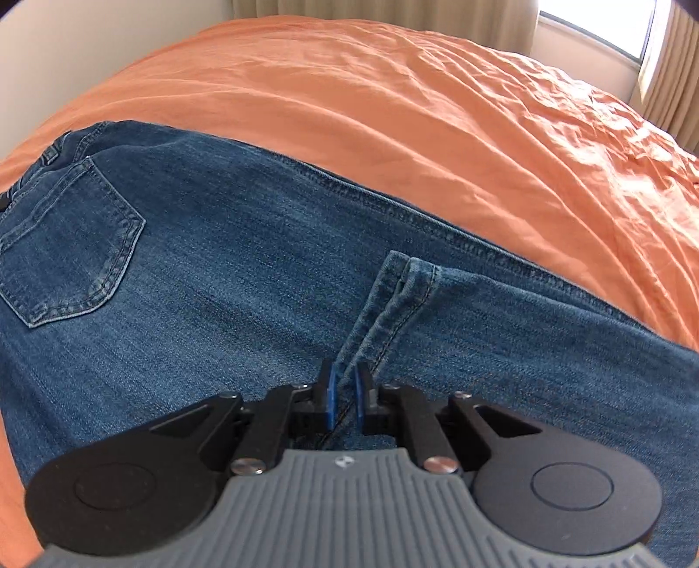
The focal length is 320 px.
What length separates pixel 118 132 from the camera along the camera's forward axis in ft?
0.722

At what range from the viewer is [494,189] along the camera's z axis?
21.8cm

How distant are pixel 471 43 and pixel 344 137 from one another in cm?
60.0

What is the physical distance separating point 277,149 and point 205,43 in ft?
1.715

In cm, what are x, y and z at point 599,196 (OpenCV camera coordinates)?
(24.0, -9.1, 22.9)

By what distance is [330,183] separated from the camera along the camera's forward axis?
202 mm

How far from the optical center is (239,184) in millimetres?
204

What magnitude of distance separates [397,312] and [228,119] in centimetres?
24.6

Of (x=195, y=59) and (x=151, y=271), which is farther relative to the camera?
(x=195, y=59)

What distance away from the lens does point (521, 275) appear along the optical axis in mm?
171

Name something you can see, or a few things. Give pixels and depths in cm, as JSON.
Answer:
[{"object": "jeans", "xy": [244, 271], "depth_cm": 17.4}, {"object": "orange bed", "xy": [437, 109], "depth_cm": 29.4}, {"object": "folded leg hem", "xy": [384, 314], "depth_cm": 15.6}]

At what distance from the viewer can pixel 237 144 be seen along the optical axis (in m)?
0.216

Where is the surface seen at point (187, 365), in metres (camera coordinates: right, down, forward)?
(-0.077, 0.035, 0.140)

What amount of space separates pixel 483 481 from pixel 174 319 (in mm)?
159

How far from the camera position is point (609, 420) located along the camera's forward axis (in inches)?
4.81

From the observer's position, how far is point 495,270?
0.173m

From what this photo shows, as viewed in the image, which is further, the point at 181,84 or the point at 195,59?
the point at 195,59

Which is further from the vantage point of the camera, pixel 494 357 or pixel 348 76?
pixel 348 76
